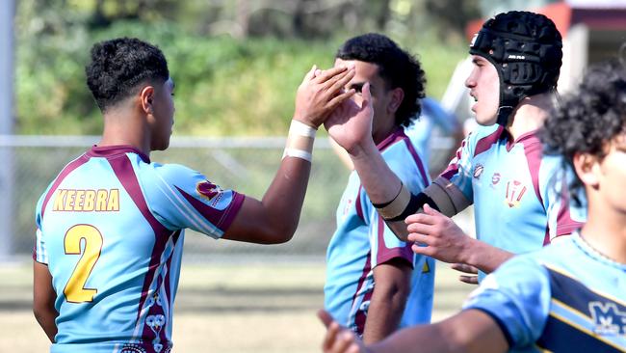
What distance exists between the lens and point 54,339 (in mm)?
7957

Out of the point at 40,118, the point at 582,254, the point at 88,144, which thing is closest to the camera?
the point at 582,254

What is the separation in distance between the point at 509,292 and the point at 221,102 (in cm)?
3615

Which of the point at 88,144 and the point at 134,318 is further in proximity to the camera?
the point at 88,144

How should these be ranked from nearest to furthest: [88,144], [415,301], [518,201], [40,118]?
[518,201]
[415,301]
[88,144]
[40,118]

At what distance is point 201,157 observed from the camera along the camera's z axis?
27828mm

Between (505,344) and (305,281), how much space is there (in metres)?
20.7

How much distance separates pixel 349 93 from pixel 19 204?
19837mm

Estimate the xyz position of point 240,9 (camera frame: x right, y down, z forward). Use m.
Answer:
(-2.51, -5.78, 70.94)

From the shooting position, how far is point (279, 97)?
4059 centimetres

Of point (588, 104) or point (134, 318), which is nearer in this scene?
point (588, 104)

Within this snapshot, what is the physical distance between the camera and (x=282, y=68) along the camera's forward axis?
42.6m

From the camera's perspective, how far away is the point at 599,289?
16.2 feet

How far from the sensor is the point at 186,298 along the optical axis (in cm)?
2220

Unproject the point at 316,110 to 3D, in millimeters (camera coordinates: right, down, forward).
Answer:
(12, -243, 7559)

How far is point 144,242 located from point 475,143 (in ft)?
4.97

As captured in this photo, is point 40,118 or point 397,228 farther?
point 40,118

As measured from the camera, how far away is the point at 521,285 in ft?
15.5

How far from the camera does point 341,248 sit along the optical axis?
30.4 ft

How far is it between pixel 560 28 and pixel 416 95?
21597 mm

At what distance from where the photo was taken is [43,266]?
7918 millimetres

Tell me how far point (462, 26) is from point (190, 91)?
35129mm

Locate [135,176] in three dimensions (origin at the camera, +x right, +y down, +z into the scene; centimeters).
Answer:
(-64, 0, 736)
